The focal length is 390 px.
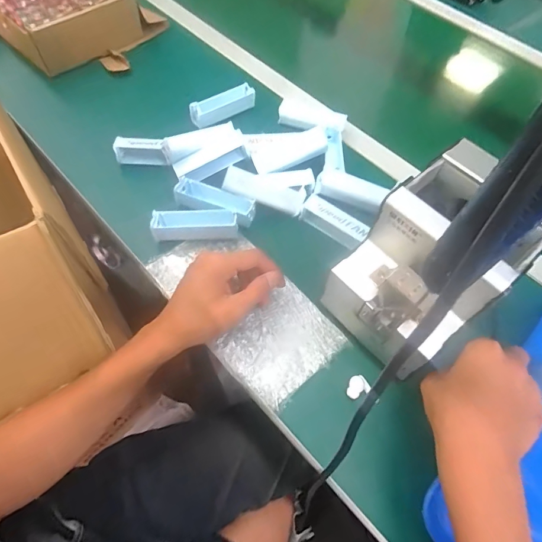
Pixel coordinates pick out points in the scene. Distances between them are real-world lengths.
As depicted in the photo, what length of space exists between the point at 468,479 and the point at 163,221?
38.8cm

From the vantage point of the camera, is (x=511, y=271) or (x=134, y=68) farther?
(x=134, y=68)

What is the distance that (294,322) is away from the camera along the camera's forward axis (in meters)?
0.43

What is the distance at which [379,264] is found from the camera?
38.2 cm

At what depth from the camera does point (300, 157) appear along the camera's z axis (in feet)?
1.71

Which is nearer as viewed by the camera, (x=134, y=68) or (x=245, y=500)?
(x=245, y=500)

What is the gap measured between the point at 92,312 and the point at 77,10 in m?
0.50

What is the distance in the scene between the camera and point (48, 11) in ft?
1.96

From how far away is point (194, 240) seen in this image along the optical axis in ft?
1.55

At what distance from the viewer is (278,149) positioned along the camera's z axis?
0.53 m

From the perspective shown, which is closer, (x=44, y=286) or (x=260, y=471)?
(x=44, y=286)

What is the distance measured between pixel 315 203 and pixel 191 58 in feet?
1.37

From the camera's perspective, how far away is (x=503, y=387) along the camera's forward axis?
11.65 inches

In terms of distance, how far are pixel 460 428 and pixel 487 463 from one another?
1.10 inches

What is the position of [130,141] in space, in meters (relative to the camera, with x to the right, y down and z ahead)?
(-0.193, -0.178, 0.530)

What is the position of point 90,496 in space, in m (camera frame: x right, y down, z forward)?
(-0.214, 0.268, 0.457)

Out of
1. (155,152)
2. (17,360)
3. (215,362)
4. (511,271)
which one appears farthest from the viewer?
(215,362)

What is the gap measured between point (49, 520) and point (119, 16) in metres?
0.74

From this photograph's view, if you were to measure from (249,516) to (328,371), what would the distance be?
8.99 inches

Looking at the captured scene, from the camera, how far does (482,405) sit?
287 millimetres

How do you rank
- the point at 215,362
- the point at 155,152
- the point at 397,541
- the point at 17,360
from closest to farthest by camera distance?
1. the point at 397,541
2. the point at 17,360
3. the point at 155,152
4. the point at 215,362

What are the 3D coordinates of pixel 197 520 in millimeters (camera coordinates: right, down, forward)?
(-86, 292, 451)

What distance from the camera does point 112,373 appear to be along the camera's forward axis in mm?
381
